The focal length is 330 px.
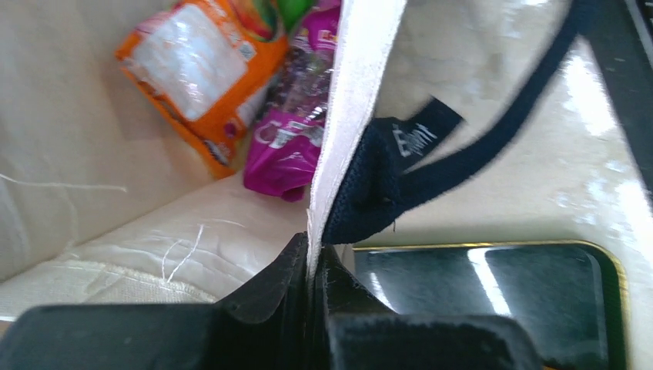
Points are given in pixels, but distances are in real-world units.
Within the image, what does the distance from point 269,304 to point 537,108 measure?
0.282 m

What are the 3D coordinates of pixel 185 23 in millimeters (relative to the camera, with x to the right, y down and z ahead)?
(-100, -112, 225)

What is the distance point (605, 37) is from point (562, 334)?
0.788 ft

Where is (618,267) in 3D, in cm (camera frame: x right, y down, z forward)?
(21.9, 6.1, 25.0)

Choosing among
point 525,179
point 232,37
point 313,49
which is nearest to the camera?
point 313,49

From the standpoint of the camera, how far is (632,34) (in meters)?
0.242

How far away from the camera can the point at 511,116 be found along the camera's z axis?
276 millimetres

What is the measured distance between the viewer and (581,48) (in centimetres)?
25.4

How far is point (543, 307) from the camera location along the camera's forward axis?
280 millimetres

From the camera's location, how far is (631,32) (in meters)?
0.242

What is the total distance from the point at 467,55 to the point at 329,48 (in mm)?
142

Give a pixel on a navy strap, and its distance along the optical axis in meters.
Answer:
(493, 142), 0.283 meters

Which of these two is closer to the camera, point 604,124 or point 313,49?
point 313,49

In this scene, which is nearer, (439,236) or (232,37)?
(232,37)

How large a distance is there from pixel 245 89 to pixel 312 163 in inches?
3.80

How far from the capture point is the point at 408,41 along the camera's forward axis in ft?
0.982

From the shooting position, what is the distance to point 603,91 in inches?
9.92

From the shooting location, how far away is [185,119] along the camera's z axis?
0.246 m
